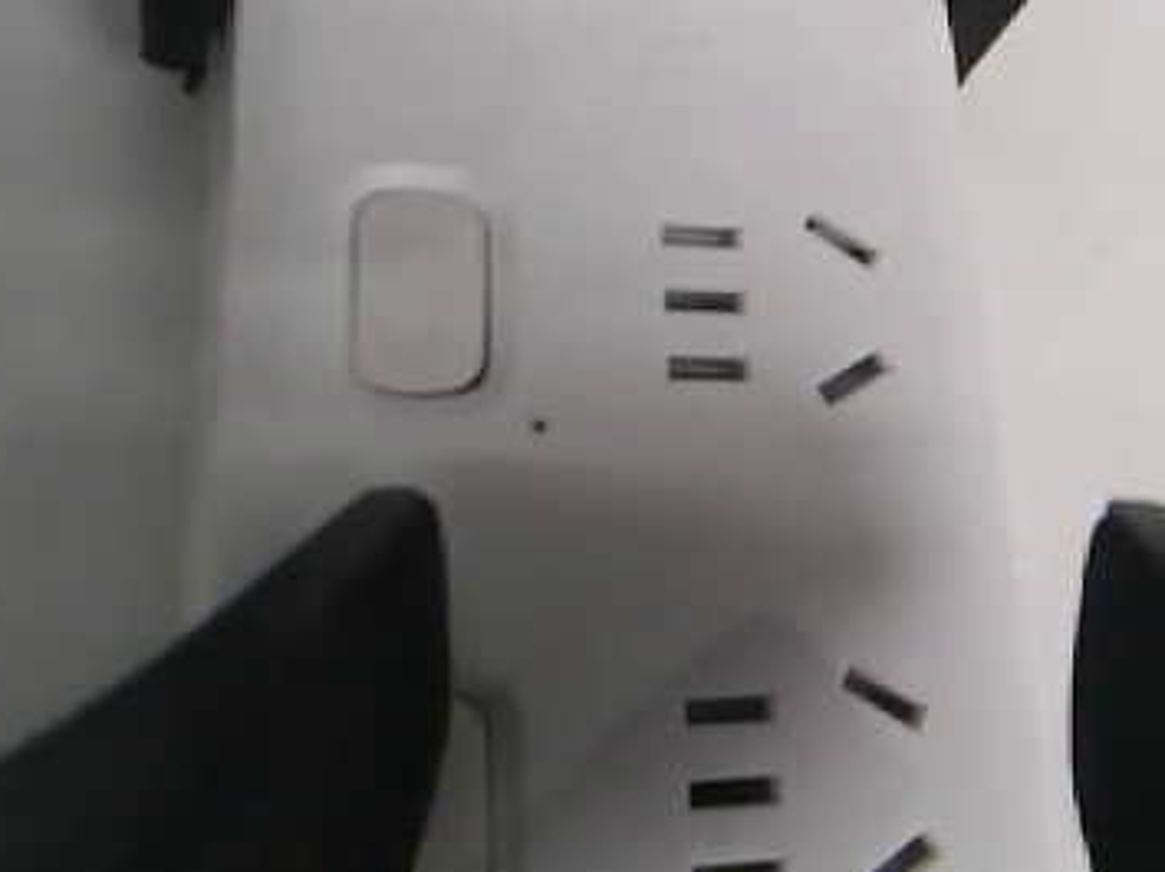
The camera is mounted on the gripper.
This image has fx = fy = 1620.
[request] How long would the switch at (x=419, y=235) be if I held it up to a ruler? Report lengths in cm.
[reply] 1.9cm.
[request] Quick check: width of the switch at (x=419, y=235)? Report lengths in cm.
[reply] 1.1cm.
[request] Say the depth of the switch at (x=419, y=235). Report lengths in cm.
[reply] 14.4cm.
